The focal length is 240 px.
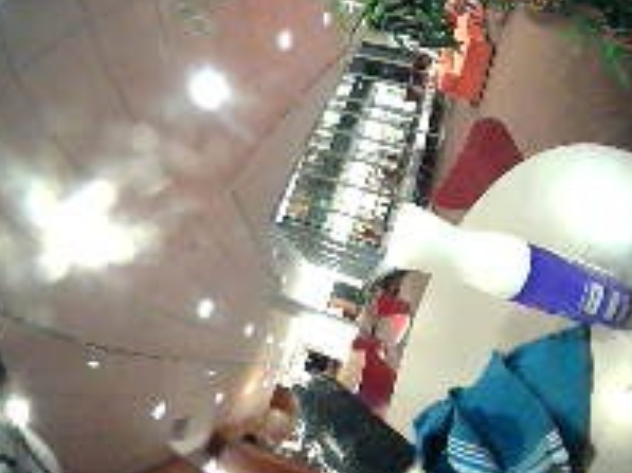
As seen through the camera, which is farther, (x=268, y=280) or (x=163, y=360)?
(x=268, y=280)

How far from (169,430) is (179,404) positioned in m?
0.540

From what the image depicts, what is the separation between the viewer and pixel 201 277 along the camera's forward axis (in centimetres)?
334.0

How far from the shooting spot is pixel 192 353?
11.202 feet

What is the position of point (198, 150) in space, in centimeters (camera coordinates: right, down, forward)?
(-142.2, -102.2, 267.0)

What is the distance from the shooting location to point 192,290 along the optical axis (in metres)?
3.197

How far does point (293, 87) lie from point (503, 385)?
4926 mm

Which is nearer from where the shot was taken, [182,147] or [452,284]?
[452,284]

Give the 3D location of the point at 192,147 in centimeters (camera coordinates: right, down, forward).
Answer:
(-145.3, -102.7, 256.3)

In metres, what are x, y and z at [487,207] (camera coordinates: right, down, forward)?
(0.430, -0.072, 0.520)

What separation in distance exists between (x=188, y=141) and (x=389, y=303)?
278.0 centimetres

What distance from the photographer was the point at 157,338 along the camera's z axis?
2683 millimetres

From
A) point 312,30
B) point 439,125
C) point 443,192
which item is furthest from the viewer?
point 439,125

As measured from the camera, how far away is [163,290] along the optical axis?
268.9cm

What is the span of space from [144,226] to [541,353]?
9.667 ft

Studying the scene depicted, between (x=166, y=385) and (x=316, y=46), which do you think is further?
(x=316, y=46)

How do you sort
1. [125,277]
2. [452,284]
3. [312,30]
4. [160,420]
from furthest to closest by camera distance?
[312,30], [160,420], [125,277], [452,284]

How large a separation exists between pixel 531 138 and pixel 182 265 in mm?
4009

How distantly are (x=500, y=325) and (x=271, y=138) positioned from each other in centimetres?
426.0

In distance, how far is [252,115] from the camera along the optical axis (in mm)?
3359

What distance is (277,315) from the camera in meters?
6.226

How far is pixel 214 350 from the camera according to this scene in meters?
4.014

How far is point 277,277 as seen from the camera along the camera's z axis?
5737 millimetres
